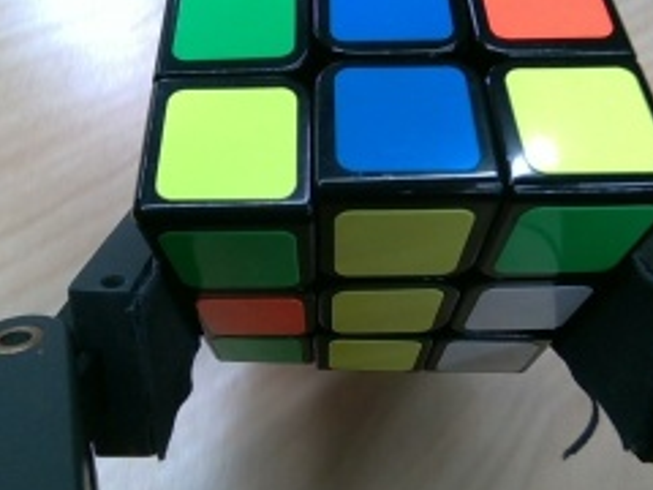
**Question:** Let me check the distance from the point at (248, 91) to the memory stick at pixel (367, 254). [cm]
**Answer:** not visible

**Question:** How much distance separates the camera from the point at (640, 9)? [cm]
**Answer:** 19.1 centimetres

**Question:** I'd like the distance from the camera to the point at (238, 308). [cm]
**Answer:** 7.8 centimetres

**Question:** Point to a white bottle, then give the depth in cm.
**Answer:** no white bottle visible

